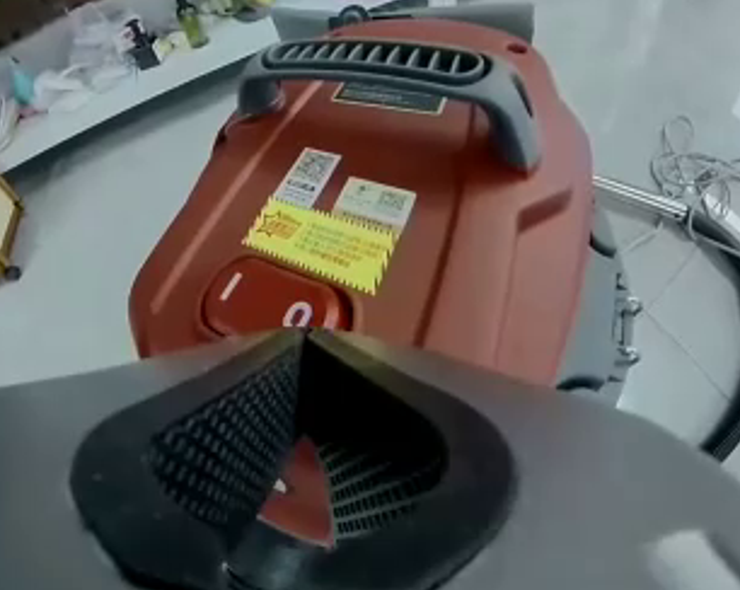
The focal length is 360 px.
Depth reading at the yellow label @ (322, 245)? No need to be exact.
13 centimetres

Estimate depth: point (327, 177). No need to be exact.
15 centimetres

Of point (245, 250) and point (66, 141), which one is farther from the camera?
point (66, 141)

Depth of the black carry handle @ (388, 66) from the viewer? No need to be exact.
12 centimetres

